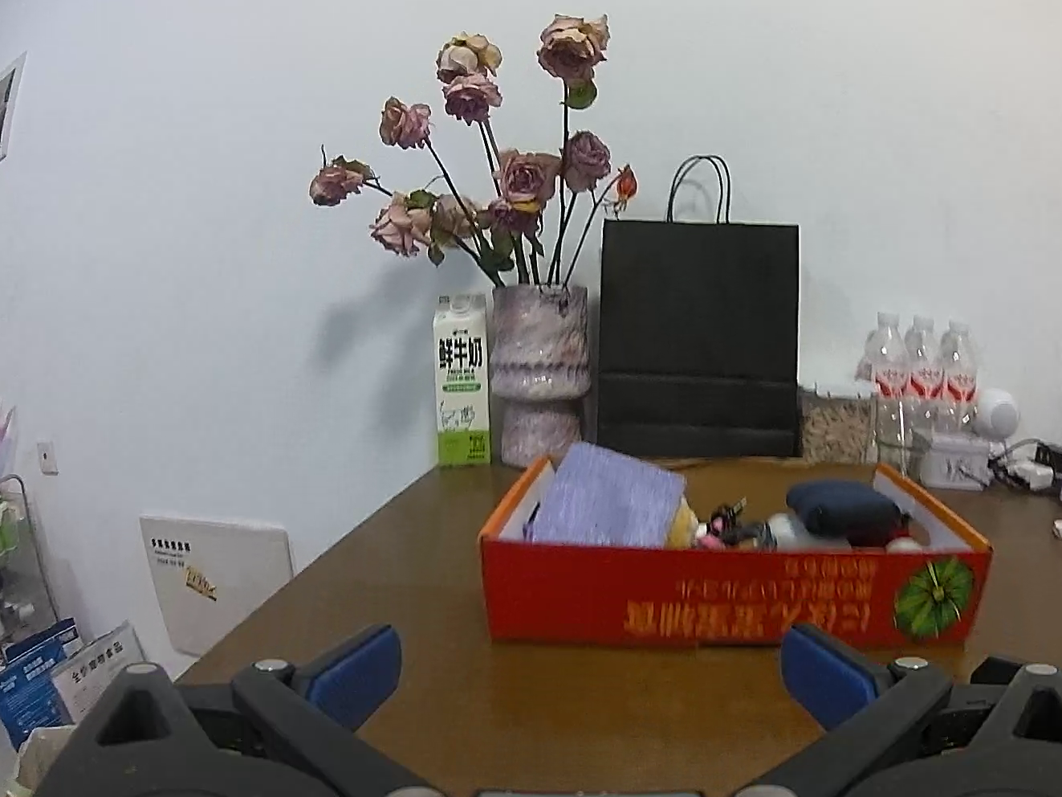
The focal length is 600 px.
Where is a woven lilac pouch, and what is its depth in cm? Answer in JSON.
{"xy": [608, 498], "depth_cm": 44.1}
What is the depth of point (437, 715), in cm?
30.0
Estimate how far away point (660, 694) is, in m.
0.320
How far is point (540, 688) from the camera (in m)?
0.327
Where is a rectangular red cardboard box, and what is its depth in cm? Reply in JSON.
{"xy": [546, 593], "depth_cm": 35.1}
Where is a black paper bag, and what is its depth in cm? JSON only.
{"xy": [697, 320], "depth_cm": 72.6}
